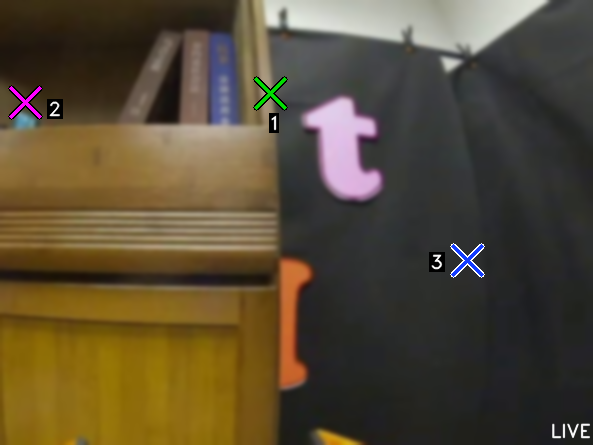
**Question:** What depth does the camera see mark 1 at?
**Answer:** roughly 0.451 meters

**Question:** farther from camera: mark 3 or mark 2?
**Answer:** mark 3

